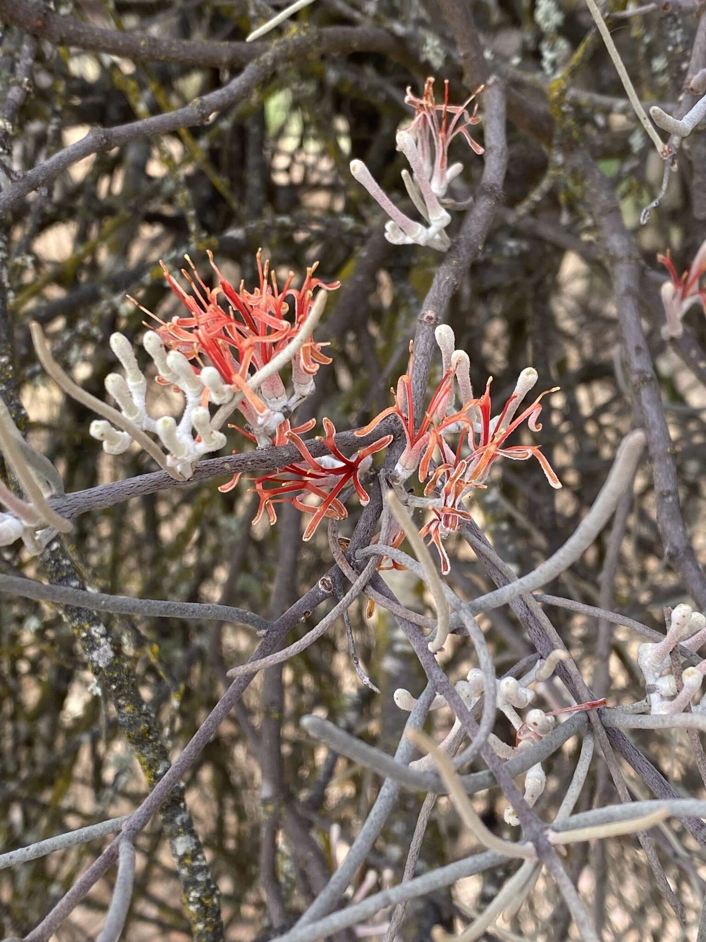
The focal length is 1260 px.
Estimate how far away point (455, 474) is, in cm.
27.0
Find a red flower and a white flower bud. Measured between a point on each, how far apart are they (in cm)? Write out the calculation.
Red flower: at (246, 330), depth ≈ 27.4 cm
White flower bud: at (520, 393), depth ≈ 27.7 cm
Offset across the image ≈ 6.2 cm
Depth offset = 27.7 − 27.4 = 0.3 cm
Straight-line distance = √(offset across the image² + depth offset²) = √(6.2² + 0.3²) = 6.2 cm
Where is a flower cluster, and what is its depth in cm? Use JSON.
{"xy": [217, 363], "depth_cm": 26.4}
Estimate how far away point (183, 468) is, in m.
0.25
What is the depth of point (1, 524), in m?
0.23
